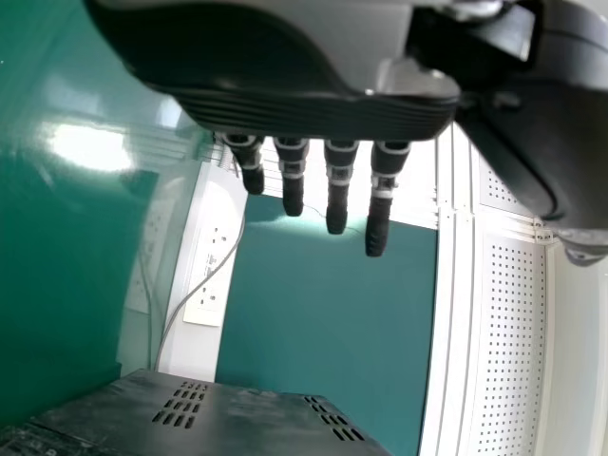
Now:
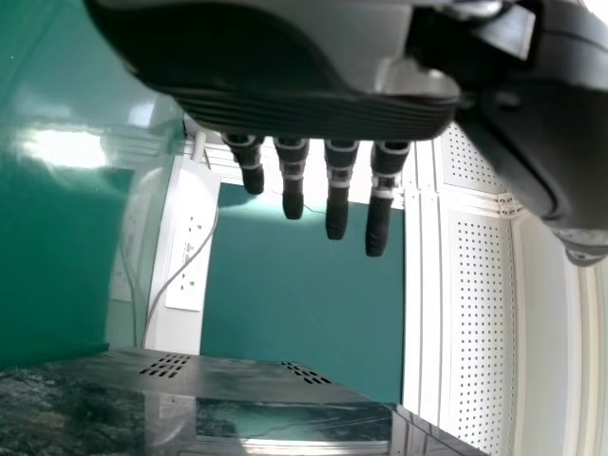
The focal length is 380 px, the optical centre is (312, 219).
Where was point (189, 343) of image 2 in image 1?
[206, 361]
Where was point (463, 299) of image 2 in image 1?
[492, 327]
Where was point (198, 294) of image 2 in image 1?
[218, 308]
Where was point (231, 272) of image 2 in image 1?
[254, 287]
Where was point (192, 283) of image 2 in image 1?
[213, 297]
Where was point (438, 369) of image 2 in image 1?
[461, 399]
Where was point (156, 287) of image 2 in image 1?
[174, 301]
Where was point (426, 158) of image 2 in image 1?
[462, 176]
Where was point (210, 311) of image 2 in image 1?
[230, 327]
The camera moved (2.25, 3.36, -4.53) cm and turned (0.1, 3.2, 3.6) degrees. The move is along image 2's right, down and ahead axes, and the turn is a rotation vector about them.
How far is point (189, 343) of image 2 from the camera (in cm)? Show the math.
Match in image 1: (206, 361)
Lens distortion: too large to triangulate
Depth ≈ 67.5 cm
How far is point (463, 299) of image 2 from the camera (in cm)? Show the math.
Match in image 1: (492, 327)
Lens distortion: too large to triangulate
Depth ≈ 88.2 cm
